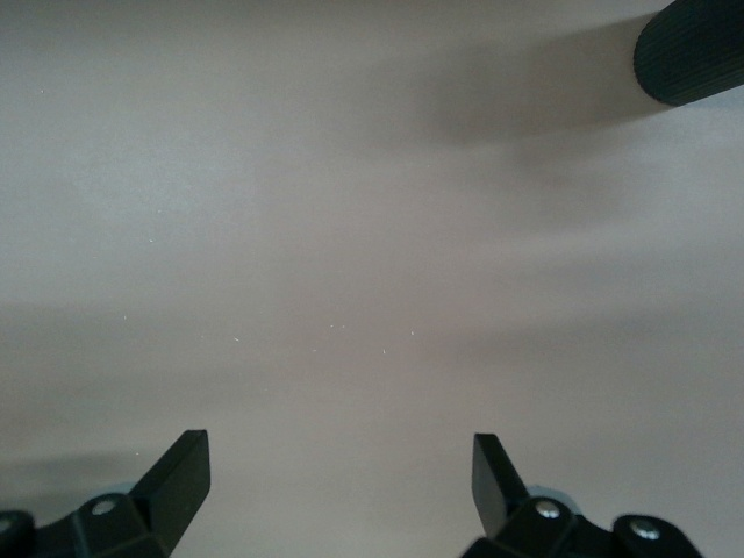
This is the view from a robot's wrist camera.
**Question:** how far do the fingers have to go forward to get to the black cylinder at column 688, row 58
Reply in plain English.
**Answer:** Depth-wise, along the approach, the black cylinder at column 688, row 58 lies in front of the fingers by 0.235 metres.

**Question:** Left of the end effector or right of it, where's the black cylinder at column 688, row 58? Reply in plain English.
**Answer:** To reach the black cylinder at column 688, row 58, the hand has to go right.

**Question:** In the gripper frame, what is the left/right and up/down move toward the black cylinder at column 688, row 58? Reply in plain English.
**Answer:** To center the black cylinder at column 688, row 58 on the tool axis, the gripper moves 0.277 metres right and 0.221 metres up.

